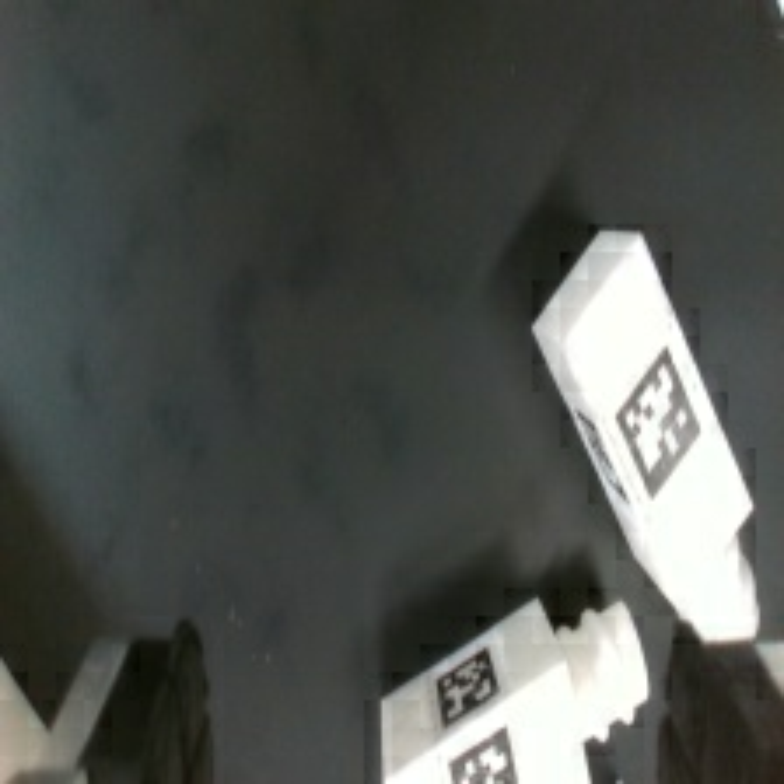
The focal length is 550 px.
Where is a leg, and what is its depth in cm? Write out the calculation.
Location: (519, 687)
Edges: (393, 691), (645, 691)
Span in pixels = 645 - 393 = 252 px
Physical span ~ 8.7 cm
Depth = focal length * physical span / span in pixels = 550 * 8.7 / 252 = 19.0 cm
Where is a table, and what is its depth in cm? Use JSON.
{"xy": [246, 316], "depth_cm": 19.2}
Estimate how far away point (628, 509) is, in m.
0.181
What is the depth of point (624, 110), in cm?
19.1
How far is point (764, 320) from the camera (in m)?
0.201
